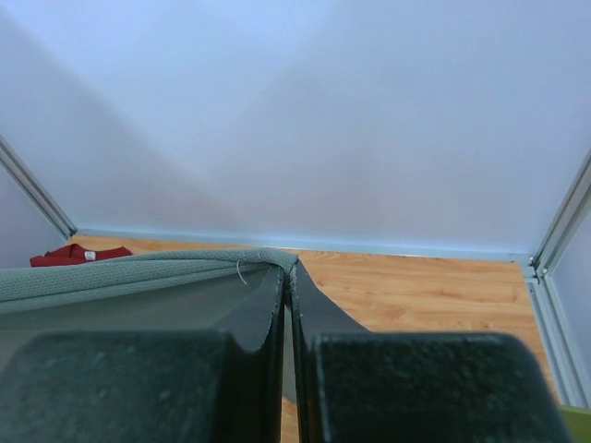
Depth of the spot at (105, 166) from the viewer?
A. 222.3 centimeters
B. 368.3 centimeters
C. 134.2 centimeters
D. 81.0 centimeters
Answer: D.
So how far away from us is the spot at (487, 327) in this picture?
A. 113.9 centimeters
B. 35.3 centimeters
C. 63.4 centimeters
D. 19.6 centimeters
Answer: C.
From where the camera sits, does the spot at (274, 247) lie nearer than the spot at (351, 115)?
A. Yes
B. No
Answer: B.
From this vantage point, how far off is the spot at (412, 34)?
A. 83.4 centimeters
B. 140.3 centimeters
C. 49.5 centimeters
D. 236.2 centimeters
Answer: C.
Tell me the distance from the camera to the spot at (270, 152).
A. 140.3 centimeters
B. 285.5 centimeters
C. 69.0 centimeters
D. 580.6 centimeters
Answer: C.
